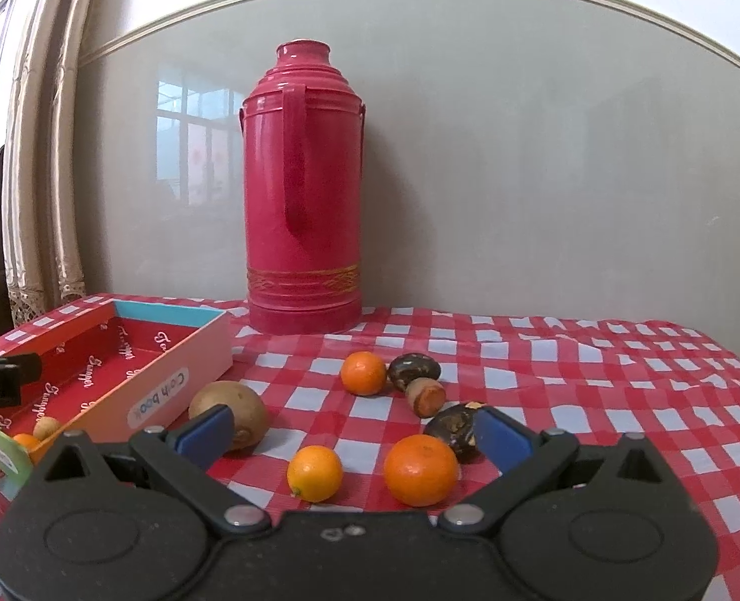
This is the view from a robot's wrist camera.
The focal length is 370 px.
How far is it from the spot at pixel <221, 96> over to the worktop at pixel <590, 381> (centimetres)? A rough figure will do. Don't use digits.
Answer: sixty-seven centimetres
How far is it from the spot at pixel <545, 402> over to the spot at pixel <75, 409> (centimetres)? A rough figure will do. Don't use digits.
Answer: forty-two centimetres
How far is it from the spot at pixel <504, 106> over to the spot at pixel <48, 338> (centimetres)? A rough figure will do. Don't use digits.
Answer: sixty-four centimetres
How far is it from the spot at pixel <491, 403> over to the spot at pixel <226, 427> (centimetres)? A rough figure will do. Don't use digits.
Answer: twenty-five centimetres
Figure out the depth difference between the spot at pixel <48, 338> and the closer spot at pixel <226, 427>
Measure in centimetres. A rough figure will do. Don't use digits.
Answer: fifteen centimetres
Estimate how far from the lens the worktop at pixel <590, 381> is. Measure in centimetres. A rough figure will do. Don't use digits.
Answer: thirty-three centimetres
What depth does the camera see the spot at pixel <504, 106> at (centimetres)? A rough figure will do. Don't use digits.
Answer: forty-seven centimetres
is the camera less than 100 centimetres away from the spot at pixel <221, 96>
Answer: yes
